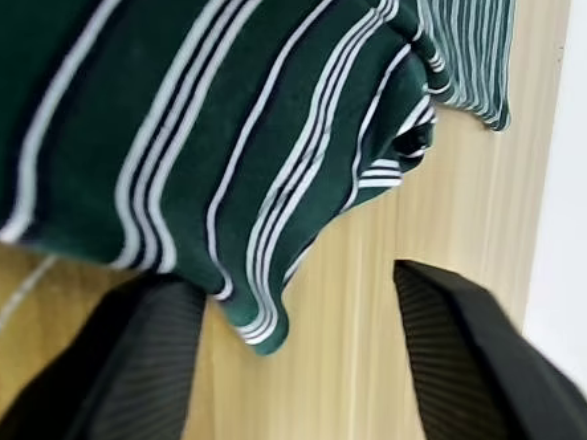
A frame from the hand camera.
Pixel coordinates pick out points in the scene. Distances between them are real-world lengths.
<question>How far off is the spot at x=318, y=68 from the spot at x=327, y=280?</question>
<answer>3.5 inches</answer>
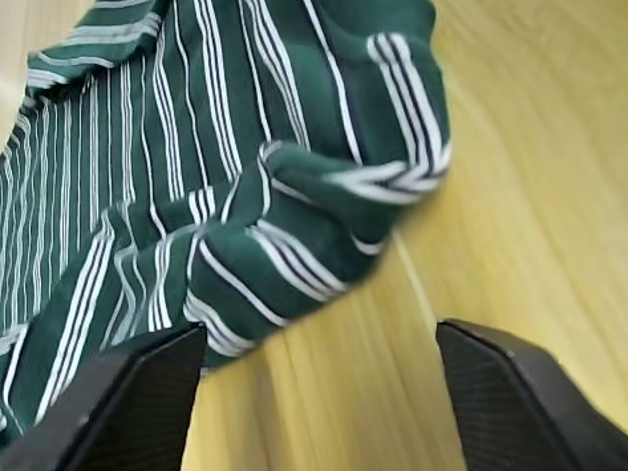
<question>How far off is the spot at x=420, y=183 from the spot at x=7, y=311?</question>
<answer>11.1 inches</answer>
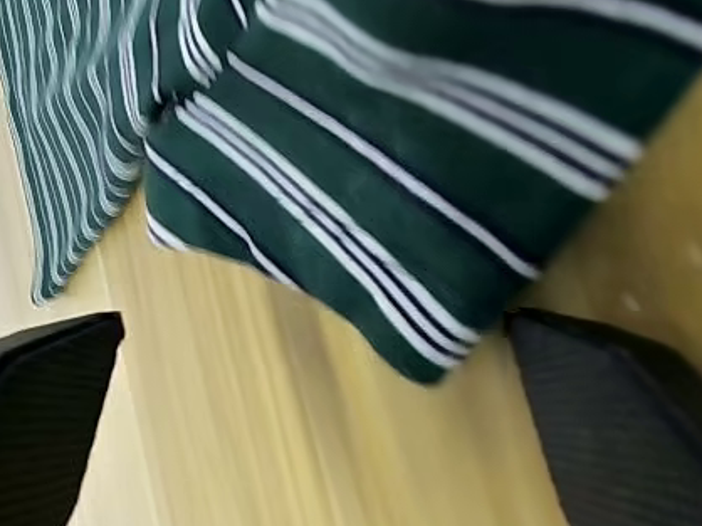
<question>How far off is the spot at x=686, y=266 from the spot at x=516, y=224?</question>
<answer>1.1 inches</answer>
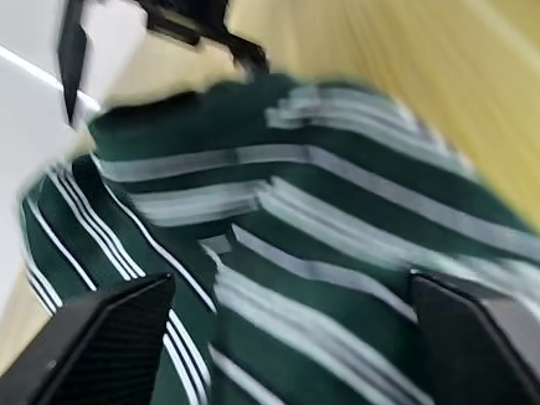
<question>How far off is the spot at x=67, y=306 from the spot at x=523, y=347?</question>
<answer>3.2 inches</answer>
